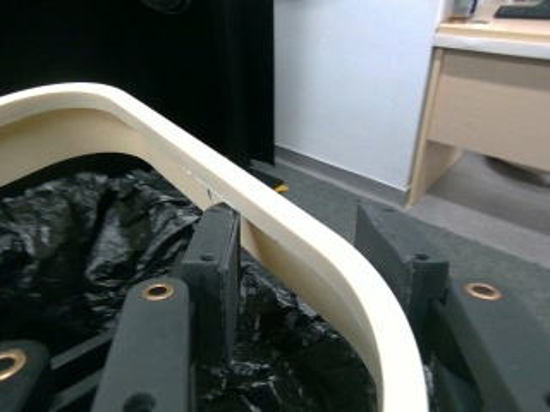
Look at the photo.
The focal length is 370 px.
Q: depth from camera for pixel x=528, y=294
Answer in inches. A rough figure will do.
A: Looks like 49 inches.
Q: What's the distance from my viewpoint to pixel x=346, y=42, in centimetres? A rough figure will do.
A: I'd say 148 centimetres.
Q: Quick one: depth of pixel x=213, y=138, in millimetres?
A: Pixel x=213, y=138 sits about 1742 millimetres away.
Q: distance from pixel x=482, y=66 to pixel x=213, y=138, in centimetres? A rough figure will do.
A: About 110 centimetres.
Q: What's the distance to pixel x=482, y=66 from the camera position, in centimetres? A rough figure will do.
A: 122 centimetres.
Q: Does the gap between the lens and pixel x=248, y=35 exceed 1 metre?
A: Yes.
